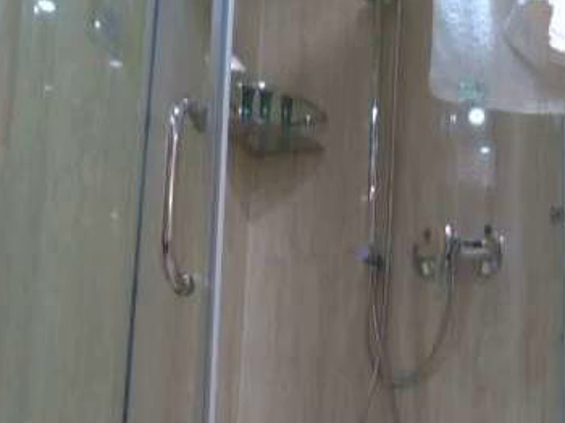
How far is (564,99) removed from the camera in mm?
526

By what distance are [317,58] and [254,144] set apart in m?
0.24

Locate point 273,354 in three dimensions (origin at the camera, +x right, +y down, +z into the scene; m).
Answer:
(-0.016, 0.265, 1.282)

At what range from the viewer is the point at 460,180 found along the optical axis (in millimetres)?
1170

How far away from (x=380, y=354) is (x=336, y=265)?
0.649 feet

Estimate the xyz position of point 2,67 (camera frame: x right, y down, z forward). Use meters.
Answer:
(-0.323, -0.124, 0.677)

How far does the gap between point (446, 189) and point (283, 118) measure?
42.8 centimetres

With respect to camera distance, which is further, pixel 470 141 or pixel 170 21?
pixel 470 141

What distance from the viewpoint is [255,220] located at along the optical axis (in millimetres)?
1393

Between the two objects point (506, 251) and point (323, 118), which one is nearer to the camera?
point (506, 251)

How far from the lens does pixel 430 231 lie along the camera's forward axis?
1175mm

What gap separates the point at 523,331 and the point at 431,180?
13.16 inches

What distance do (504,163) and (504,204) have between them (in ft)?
0.23

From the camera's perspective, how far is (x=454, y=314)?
1107 mm

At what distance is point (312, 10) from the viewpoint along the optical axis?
146.1 centimetres

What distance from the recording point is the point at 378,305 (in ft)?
3.90

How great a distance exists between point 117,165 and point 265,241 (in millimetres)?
823

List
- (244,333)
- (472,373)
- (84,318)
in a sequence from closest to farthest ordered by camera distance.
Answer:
(84,318) < (472,373) < (244,333)

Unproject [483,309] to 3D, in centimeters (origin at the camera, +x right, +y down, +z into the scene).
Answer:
(43.9, 15.7, 108.1)

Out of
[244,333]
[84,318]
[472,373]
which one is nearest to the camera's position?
[84,318]

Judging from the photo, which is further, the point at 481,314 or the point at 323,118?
the point at 323,118

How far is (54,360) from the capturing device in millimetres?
545

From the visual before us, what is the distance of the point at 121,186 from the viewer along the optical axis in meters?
0.55
